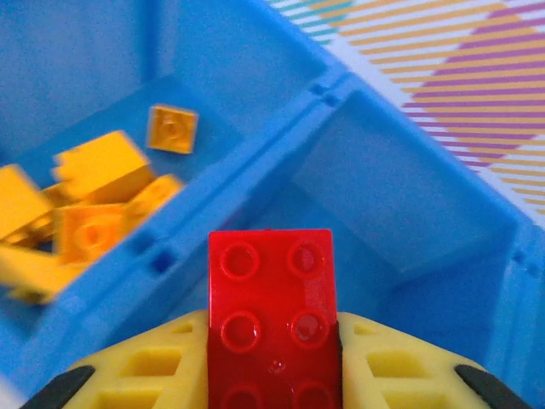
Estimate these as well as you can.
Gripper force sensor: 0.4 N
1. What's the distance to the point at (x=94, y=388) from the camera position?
about 5.7cm
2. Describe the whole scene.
A gripper with yellow fingers holds a red toy brick above blue bins. The bin on the left contains several yellow-orange bricks, while the visible part of the one on the right looks empty. A surface with colorful stripes can be seen at the upper right.
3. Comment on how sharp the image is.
The image is somewhat soft, with noticeable blur toward the left side.
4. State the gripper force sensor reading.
0.4 N
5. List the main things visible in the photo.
Red brick, yellow gripper fingers, blue bins, yellow-orange bricks, striped surface
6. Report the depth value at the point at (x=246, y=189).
about 15.1cm
